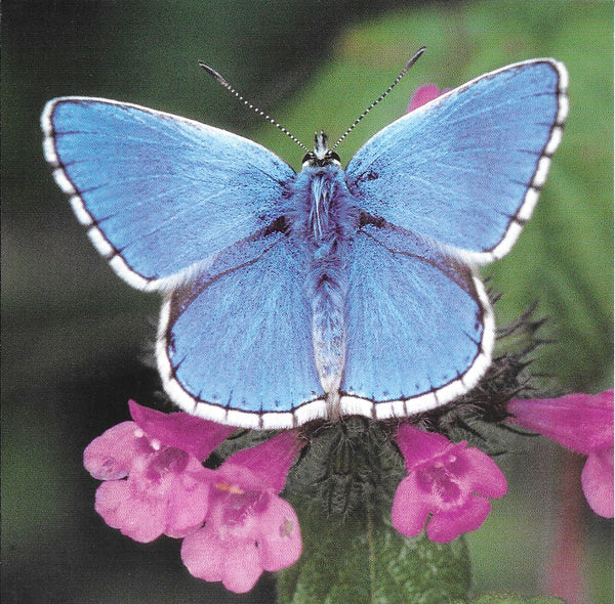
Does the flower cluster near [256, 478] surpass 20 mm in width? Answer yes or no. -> yes
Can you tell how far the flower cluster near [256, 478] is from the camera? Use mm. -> 71 mm
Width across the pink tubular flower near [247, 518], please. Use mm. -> 6 mm
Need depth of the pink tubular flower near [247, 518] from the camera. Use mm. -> 75 mm
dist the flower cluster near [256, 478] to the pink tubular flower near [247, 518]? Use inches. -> 0.2 in
